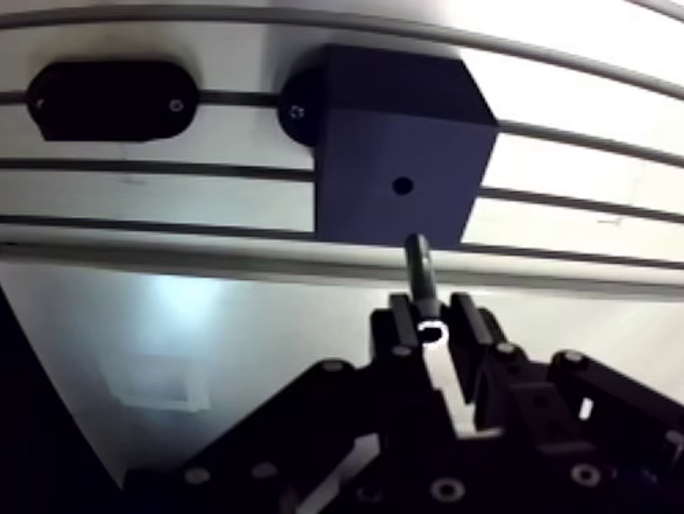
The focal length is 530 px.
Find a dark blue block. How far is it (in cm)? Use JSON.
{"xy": [408, 123], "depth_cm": 21.2}
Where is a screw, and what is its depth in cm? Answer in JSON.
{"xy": [195, 475], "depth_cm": 9.2}
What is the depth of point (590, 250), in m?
0.37
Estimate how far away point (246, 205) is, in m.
0.33
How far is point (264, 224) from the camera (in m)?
0.34
